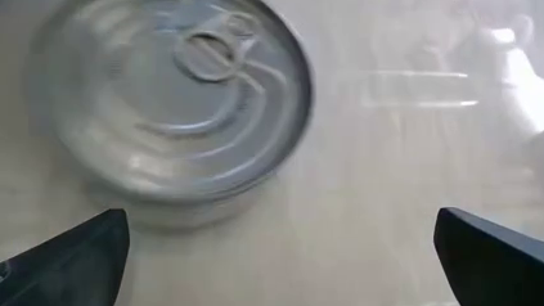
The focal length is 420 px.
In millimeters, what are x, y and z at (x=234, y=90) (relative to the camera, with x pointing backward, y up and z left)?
(-141, 21, 13)

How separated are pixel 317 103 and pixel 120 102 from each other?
82 mm

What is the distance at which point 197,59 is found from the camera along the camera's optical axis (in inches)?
5.43

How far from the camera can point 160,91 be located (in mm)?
133

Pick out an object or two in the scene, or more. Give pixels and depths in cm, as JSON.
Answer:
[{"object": "silver-topped tin", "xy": [170, 93], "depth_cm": 13.4}]

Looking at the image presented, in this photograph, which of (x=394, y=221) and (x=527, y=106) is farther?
(x=527, y=106)

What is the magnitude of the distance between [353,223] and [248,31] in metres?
0.079

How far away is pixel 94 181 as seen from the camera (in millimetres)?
136

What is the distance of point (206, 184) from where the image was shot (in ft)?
0.444

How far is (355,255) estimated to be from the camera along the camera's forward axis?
5.95 inches

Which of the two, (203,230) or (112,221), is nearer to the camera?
(112,221)

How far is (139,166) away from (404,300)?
4.03 inches

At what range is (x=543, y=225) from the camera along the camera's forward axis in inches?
7.07

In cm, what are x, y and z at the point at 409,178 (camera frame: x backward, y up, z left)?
(-17.2, -1.0, -5.6)

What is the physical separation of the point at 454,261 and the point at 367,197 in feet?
0.205

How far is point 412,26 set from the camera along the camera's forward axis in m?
0.214

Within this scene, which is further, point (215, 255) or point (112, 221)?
point (215, 255)

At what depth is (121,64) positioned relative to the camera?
131 mm
